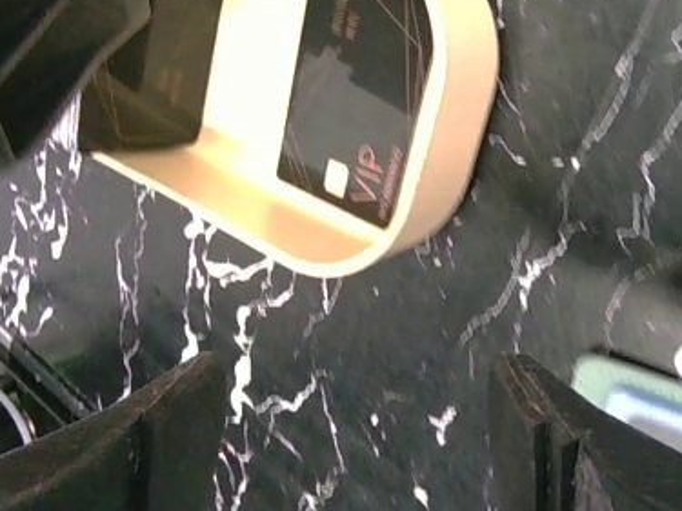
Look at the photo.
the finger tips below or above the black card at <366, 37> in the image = below
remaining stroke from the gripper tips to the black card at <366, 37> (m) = 0.129
